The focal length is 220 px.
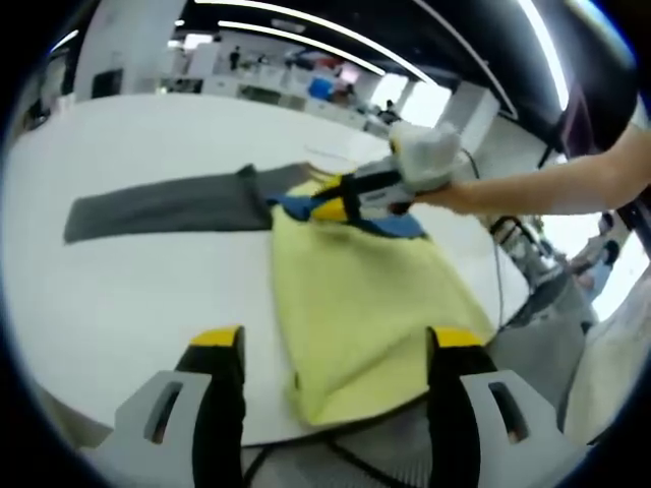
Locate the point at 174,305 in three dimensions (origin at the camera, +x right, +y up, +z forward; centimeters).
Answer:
(-13.9, -5.9, 14.3)

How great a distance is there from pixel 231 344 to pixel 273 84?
252.3 centimetres

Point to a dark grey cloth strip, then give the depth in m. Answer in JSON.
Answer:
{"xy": [163, 208], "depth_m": 0.207}

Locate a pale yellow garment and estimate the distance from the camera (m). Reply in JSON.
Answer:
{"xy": [355, 305], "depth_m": 0.219}

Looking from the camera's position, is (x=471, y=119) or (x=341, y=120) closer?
(x=341, y=120)

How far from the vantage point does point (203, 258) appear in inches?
7.59

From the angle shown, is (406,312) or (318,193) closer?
(406,312)

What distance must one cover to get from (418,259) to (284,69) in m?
2.401

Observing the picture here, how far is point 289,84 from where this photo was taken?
1955 mm

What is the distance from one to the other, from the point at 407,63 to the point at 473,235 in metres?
5.829

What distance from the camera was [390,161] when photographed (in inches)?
10.99

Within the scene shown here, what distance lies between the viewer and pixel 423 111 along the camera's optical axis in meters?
4.837

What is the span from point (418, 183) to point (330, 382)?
217mm

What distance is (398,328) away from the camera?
216 millimetres

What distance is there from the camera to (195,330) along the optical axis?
0.454 ft

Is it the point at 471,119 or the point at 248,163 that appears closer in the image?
the point at 248,163

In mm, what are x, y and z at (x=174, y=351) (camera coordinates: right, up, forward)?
(-124, -88, 116)

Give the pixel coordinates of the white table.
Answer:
[132,305]

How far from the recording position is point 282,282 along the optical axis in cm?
20.2

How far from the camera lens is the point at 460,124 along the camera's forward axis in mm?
3403
